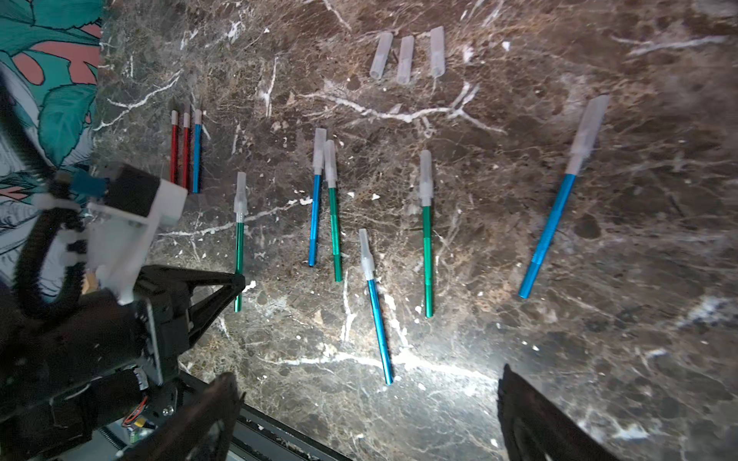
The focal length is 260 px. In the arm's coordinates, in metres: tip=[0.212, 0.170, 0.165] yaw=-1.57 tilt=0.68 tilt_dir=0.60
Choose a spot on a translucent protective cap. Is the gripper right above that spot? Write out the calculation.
Translucent protective cap: pixel (367, 260)
Going straight down, the gripper lands at: (438, 310)
Offset right in the image: about -0.065 m
Offset up in the image: about 0.042 m
Image right, in the arm's axes = (cos(yaw), sin(yaw)) = (cos(-1.57), sin(-1.57)) = (0.001, -1.000)
Image up, in the arm's axes = (-sin(yaw), cos(yaw)) = (1.000, 0.001)
Move = offset right * image right + offset up * image up = -0.065 * (0.001, -1.000) + 0.042 * (1.000, 0.001) = (0.042, 0.065) m
New position = tip + move = (0.212, 0.170) + (0.042, 0.065) = (0.254, 0.235) m
Distance to move = sqrt(0.042^2 + 0.065^2) = 0.077 m
Lined up (within 0.02 m)? 0.077 >= 0.02, so no
